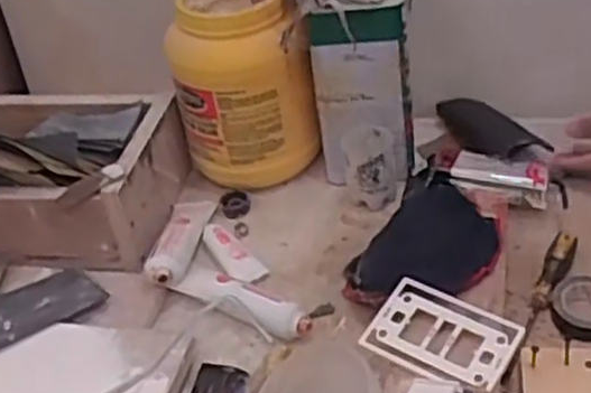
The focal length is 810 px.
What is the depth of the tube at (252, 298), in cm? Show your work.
Opposite edges: (186, 273), (305, 327)
Actual size ~ 12.6 cm
Apparent size = sqrt((305 - 186)**2 + (327 - 273)**2) = 131 px
Distance from the camera = focal length * actual size / apparent size = 810 * 12.6 / 131 = 77.9 cm
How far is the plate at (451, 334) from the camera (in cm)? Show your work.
Opposite edges: (378, 310), (509, 365)
Actual size ~ 12.0 cm
Apparent size = sqrt((509 - 378)**2 + (365 - 310)**2) = 142 px
Distance from the camera = focal length * actual size / apparent size = 810 * 12.0 / 142 = 68.5 cm
